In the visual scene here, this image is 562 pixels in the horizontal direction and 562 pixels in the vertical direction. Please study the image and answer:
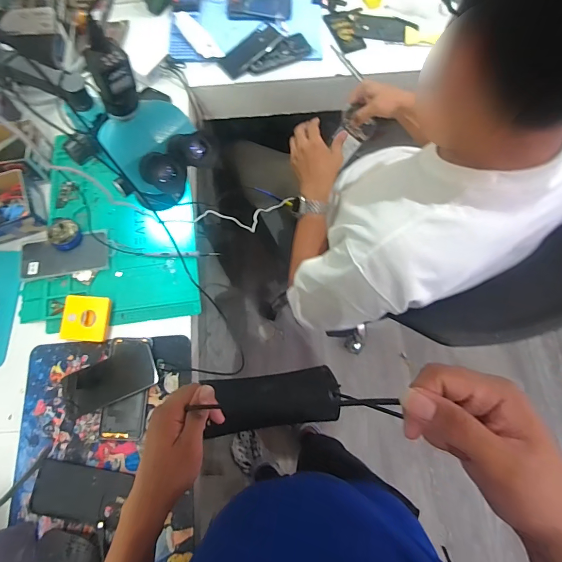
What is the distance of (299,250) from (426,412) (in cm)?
49.0

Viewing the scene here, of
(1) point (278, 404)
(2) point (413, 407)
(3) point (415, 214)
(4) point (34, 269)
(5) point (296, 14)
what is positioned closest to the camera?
(2) point (413, 407)

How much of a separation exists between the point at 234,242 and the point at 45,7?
0.922 metres

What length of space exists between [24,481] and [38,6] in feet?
3.391

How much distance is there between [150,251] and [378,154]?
20.34 inches

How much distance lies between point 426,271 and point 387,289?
0.056 m

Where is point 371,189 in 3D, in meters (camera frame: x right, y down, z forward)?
(0.167, -0.179, 0.716)

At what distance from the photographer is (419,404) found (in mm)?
264

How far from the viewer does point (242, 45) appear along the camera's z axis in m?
0.846

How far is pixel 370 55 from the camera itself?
87.7 centimetres

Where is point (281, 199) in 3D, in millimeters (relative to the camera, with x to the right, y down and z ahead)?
(-4, -194, 858)

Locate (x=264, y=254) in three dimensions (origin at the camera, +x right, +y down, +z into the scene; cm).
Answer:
(-7.0, -10.7, 139.2)

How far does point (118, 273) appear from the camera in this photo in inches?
26.90

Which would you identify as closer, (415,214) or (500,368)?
(415,214)

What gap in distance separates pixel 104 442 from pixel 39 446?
0.113 metres

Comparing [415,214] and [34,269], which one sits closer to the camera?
[415,214]

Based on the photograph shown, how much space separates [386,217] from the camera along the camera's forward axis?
518 millimetres

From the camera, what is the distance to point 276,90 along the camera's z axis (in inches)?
34.40

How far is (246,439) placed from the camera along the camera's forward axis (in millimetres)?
1305

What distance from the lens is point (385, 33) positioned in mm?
905

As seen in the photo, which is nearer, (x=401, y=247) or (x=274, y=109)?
(x=401, y=247)

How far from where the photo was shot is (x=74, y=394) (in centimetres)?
105.3

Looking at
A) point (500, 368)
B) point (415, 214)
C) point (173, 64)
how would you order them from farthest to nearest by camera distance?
point (500, 368), point (173, 64), point (415, 214)
